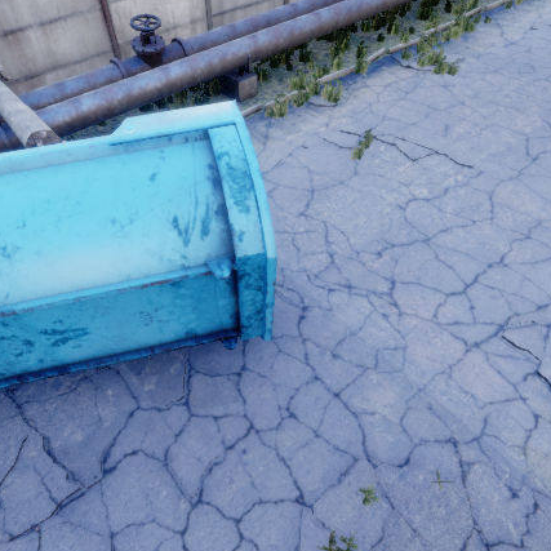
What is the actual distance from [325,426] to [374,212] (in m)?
3.94

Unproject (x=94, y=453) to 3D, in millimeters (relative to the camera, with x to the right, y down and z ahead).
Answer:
(-2073, 2031, 4545)

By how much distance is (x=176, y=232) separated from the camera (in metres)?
3.67

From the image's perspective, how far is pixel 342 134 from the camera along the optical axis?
29.4 feet

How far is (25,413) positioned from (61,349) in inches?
50.0

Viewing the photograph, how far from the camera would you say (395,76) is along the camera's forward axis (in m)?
10.8

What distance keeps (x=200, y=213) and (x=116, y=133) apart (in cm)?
114

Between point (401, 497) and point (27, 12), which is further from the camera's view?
point (27, 12)

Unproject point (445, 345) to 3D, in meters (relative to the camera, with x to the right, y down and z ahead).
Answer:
(2.19, 0.90, 5.66)

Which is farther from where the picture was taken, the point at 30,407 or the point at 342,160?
the point at 342,160

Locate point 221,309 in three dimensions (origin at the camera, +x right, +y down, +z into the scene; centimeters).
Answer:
(-61, 37, 449)

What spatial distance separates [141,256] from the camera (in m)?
3.64

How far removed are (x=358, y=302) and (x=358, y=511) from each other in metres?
2.69

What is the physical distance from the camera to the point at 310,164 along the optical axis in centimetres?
831

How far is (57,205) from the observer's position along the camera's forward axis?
3.49m

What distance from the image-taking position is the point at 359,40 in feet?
40.6

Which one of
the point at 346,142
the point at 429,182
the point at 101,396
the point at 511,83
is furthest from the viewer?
the point at 511,83

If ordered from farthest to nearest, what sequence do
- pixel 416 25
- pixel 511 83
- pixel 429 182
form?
pixel 416 25
pixel 511 83
pixel 429 182

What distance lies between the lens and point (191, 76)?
8.66 m

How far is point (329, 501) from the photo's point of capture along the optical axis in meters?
4.33

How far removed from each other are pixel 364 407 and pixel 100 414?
3.19 metres

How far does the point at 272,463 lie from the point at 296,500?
1.38 feet

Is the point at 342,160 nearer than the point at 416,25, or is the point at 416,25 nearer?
the point at 342,160
